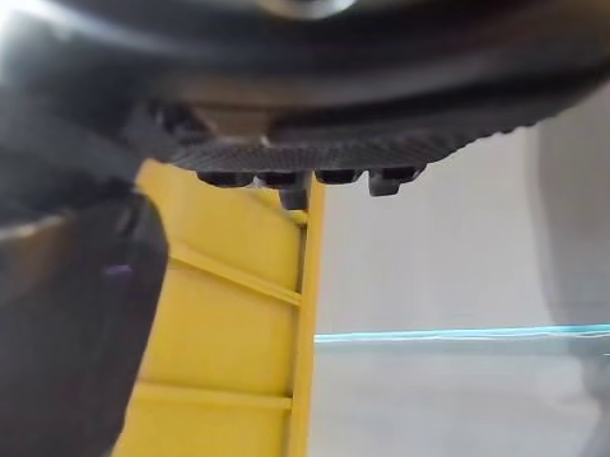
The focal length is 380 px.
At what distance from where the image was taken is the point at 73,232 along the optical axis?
5.4cm

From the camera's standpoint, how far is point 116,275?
63mm

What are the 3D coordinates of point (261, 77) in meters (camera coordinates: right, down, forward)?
(-0.006, -0.020, 0.053)

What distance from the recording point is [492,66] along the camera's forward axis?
5.4 centimetres

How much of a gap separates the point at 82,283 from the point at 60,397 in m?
0.017

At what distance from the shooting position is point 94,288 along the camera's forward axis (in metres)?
0.059

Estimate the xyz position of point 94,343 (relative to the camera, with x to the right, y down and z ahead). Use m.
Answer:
(-0.034, 0.018, 0.059)

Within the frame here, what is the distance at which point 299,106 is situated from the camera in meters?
0.056

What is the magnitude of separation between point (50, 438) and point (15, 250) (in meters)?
0.029

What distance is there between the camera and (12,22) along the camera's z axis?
4.7 centimetres

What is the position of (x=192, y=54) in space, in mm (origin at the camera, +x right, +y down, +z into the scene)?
(-14, -22, 50)

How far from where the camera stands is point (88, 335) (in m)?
0.057

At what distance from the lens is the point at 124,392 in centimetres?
6.5

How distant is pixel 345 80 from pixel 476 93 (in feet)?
0.060

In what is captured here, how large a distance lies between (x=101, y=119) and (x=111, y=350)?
0.037m

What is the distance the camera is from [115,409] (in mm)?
63
